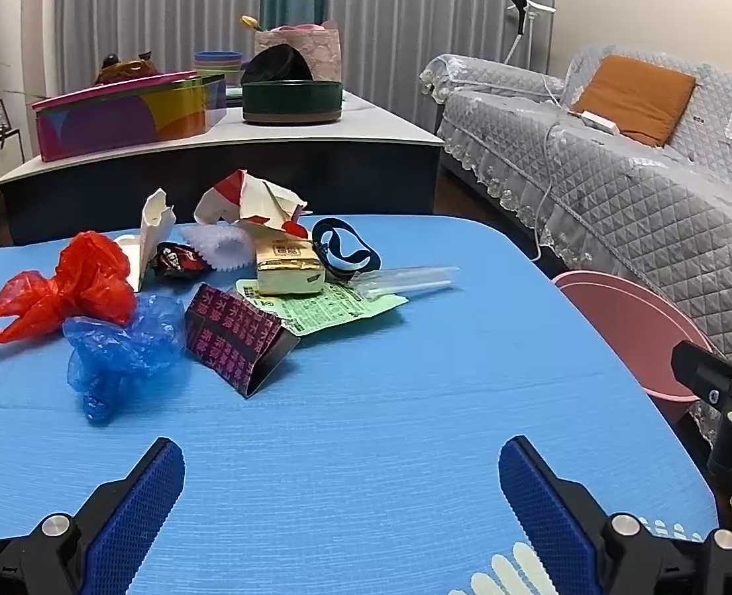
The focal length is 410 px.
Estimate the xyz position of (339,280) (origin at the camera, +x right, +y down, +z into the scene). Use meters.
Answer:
(-0.023, -0.015, 0.355)

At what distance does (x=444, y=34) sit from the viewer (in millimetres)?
2003

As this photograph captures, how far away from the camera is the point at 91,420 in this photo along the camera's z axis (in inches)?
8.30

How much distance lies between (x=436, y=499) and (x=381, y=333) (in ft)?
0.470

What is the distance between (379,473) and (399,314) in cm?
15.2

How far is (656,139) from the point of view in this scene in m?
1.131

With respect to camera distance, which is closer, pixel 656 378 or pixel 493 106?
pixel 656 378

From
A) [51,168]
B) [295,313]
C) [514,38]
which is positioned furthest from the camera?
[514,38]

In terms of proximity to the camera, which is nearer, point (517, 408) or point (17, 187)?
point (517, 408)

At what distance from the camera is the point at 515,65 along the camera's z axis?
81.29 inches

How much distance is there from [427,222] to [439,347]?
0.789 feet

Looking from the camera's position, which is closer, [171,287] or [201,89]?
[171,287]

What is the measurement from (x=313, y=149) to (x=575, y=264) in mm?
785

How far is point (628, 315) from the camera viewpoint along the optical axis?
0.511m

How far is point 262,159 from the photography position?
0.446 metres

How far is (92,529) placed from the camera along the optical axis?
0.191ft

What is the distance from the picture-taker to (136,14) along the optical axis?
1.569 meters

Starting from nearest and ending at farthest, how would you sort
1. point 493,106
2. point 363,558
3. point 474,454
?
point 363,558 < point 474,454 < point 493,106

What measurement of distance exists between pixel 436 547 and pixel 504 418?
10.3cm

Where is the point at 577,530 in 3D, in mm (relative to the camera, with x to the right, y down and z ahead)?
(44, 46, 65)

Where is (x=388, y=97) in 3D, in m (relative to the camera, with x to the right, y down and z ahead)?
(0.142, -1.168, 2.174)

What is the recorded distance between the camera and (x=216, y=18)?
1.720m

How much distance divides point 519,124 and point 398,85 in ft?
4.066
